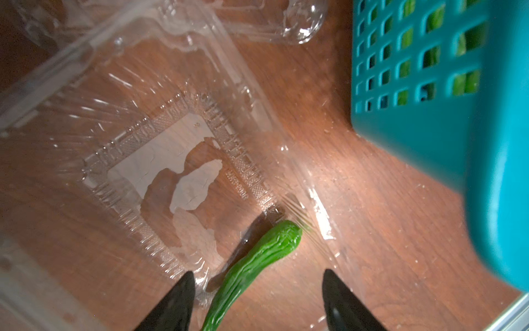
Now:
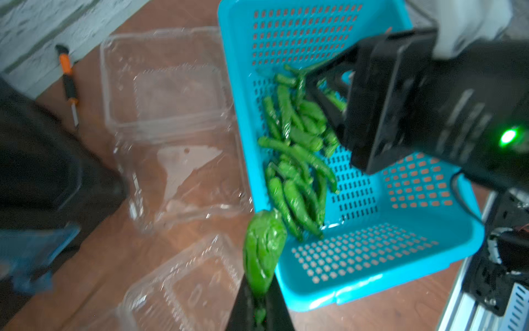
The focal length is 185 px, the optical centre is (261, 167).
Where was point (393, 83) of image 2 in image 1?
moved
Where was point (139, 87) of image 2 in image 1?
out of view
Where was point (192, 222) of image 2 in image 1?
[170, 51]
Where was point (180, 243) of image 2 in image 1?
[143, 97]
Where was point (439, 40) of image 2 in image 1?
moved
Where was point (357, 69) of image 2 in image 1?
moved
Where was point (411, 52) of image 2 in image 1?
moved
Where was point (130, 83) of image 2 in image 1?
out of view
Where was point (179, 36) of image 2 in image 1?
out of view
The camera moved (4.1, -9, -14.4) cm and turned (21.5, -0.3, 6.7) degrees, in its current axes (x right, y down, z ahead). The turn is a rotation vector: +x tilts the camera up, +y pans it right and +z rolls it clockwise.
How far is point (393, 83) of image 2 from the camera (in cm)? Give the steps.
In image 1: it moved, so can't triangulate
Depth ≈ 8.7 cm
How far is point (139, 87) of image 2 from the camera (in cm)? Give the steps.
In image 1: out of view, so can't triangulate
Depth ≈ 30.0 cm
